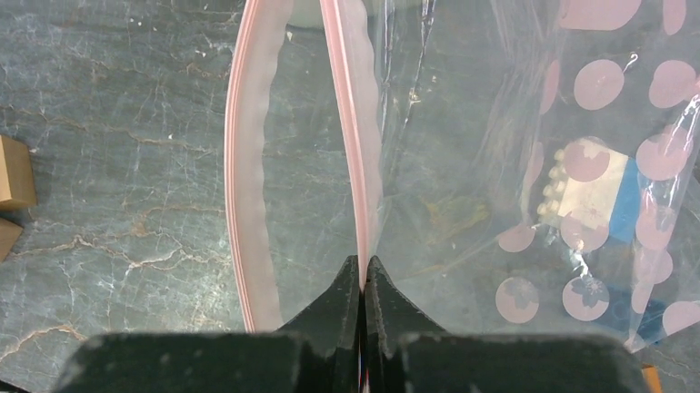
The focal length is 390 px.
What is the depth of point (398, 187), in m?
0.313
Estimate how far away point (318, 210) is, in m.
0.308
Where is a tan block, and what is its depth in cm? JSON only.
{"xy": [8, 181], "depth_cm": 27.8}
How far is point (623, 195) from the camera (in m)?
0.316
